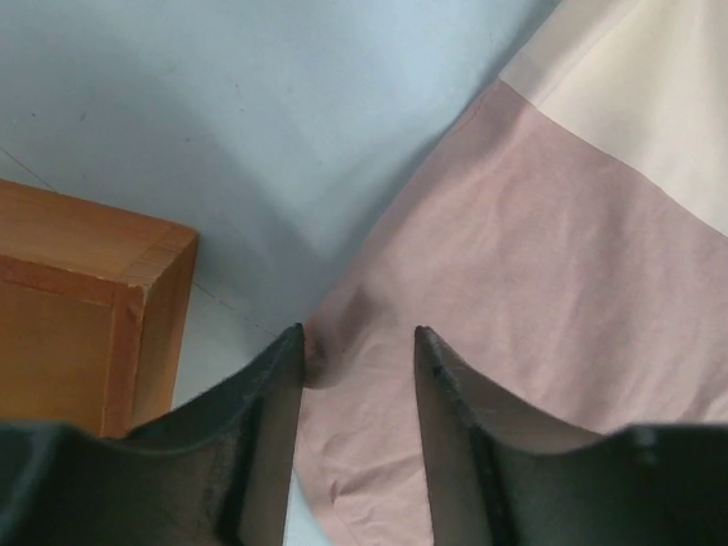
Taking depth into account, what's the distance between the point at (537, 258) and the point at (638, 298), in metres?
0.041 metres
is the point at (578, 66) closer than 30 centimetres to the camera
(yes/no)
yes
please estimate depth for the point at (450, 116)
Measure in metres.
0.146 metres
